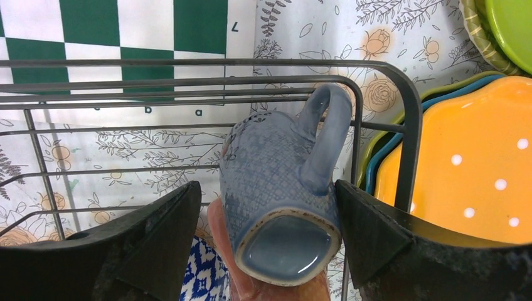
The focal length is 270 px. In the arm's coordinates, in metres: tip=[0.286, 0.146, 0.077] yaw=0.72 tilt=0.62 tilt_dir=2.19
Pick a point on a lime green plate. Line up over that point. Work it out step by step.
Lime green plate: pixel (509, 12)
Spot straight below the gripper: (267, 186)
Gap right in the picture ~ 0.169 m
Gap up in the picture ~ 0.100 m
Picture right, in the arm's axes = (cos(yaw), sin(yaw)) = (cos(0.72), sin(0.72)) = (0.752, 0.659)
Picture up, in the arm's axes = (-sin(yaw), cos(yaw)) = (-0.659, 0.752)
Move = gap right * picture right + gap up * picture up = 0.169 * (0.752, 0.659) + 0.100 * (-0.659, 0.752) = (0.061, 0.187) m
New position = tip + move = (0.286, 0.146) + (0.061, 0.187) = (0.347, 0.333) m
Length of the move = sqrt(0.061**2 + 0.187**2) = 0.197 m
Already lined up (within 0.02 m)? 0.197 >= 0.02, so no
